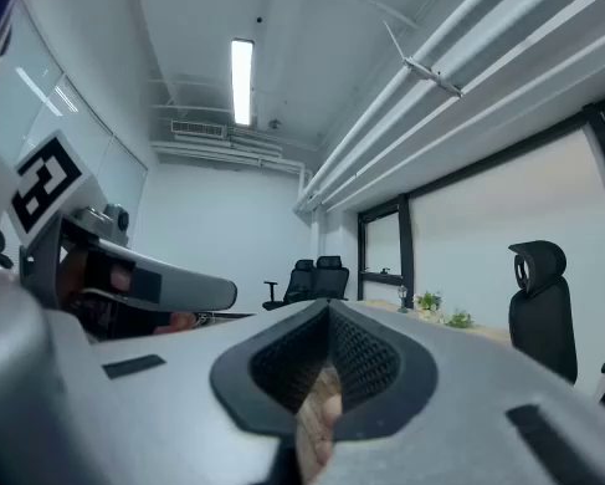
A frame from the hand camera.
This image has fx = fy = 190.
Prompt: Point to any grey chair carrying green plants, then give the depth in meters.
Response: I don't see the grey chair carrying green plants anywhere in the frame.

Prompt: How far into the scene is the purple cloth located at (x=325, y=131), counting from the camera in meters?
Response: This photo doesn't show any purple cloth.

